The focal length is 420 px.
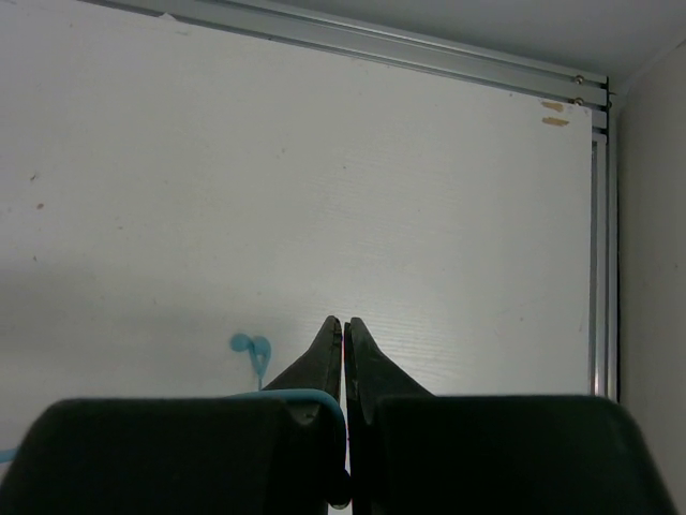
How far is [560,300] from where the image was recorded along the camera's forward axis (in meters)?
0.422

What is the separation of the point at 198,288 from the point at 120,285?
0.217 feet

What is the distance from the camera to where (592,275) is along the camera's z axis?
0.441 meters

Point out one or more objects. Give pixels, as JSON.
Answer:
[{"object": "teal cable", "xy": [281, 395]}]

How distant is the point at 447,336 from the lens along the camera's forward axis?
1.309 ft

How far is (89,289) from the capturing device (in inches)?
14.17

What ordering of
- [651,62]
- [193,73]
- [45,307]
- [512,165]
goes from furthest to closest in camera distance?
[651,62]
[512,165]
[193,73]
[45,307]

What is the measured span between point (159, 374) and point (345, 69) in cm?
34.3

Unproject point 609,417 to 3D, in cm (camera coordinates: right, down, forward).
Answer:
(2.1, 1.3, 3.3)

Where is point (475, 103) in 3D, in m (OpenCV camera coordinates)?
(0.136, -0.168, 0.449)

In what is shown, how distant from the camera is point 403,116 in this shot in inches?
17.05

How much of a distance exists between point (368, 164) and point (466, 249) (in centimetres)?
12.9

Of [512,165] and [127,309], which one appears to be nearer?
[127,309]

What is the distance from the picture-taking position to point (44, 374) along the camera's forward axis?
34.3 cm

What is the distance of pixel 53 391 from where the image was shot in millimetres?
342

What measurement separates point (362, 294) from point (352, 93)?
0.672ft

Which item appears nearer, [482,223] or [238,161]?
[238,161]

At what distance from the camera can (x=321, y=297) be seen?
388 mm
